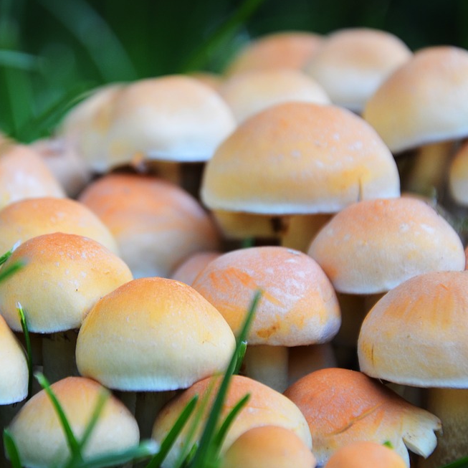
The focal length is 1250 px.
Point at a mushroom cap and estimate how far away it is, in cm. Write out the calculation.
Position in the image: (300, 163)
Endpoints: (205, 170), (392, 156)
Size in pixels = √((392 - 205)² + (170 - 156)²) = 188 px
True size ≈ 3.8 cm
Depth = focal length × true size / size in pixels = 1250 × 3.8 / 188 = 25.3 cm
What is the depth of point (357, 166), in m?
0.25
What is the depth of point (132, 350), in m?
0.21
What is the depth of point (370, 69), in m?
0.31
